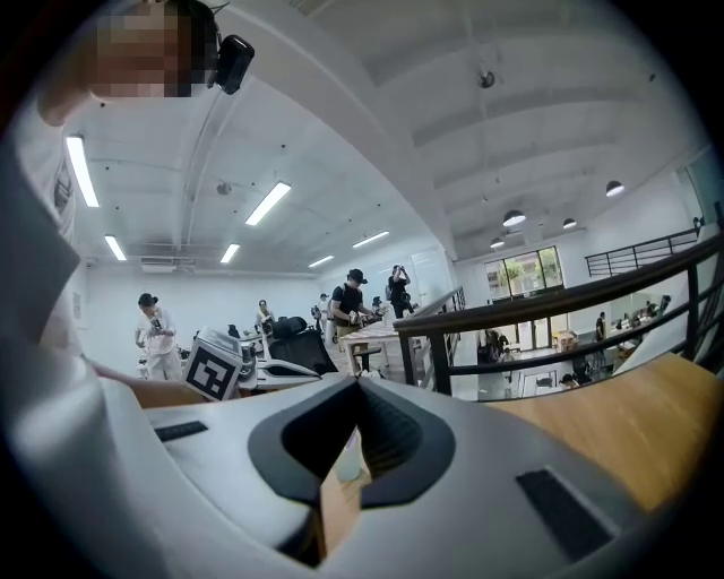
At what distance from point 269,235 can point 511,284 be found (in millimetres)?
9361

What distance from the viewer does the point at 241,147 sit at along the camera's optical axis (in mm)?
1939

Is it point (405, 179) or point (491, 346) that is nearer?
point (405, 179)

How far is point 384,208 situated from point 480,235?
457.8cm

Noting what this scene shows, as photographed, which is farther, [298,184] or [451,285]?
[451,285]

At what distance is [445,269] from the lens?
5.280 m

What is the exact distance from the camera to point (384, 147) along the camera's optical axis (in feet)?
4.104

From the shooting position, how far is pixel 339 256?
276.35 inches

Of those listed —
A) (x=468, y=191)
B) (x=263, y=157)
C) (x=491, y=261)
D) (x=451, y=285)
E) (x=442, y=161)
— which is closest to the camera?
(x=263, y=157)

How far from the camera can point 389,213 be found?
524.8cm

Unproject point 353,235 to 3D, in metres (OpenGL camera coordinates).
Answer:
(-0.321, 2.088, -6.548)

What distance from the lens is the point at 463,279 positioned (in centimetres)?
686.3

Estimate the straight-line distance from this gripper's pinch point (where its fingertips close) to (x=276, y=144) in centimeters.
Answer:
346.1

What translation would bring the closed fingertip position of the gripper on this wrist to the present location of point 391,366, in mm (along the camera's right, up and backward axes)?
(570, -1405, -2875)

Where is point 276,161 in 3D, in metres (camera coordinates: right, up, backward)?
(-1.544, 2.320, -2.485)

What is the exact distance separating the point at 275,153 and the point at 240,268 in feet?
14.871

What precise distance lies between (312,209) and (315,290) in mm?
4205

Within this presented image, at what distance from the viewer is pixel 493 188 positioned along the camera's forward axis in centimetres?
383.3

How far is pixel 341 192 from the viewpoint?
12.686 feet

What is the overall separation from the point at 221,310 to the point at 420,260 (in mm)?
7118

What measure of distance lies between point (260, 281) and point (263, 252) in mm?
1121

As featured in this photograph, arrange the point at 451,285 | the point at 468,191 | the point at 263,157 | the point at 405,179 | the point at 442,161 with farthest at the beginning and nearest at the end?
1. the point at 451,285
2. the point at 468,191
3. the point at 442,161
4. the point at 263,157
5. the point at 405,179

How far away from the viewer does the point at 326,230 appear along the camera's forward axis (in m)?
5.621

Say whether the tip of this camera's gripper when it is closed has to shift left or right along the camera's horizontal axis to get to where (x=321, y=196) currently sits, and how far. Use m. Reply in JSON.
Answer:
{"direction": "left", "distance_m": 0.970}

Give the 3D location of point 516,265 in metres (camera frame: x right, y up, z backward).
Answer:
(6.309, 0.959, -5.521)

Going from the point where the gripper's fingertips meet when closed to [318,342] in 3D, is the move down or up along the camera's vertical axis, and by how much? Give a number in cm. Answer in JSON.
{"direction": "down", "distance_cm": 46.5}

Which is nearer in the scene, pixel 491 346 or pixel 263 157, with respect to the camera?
pixel 263 157
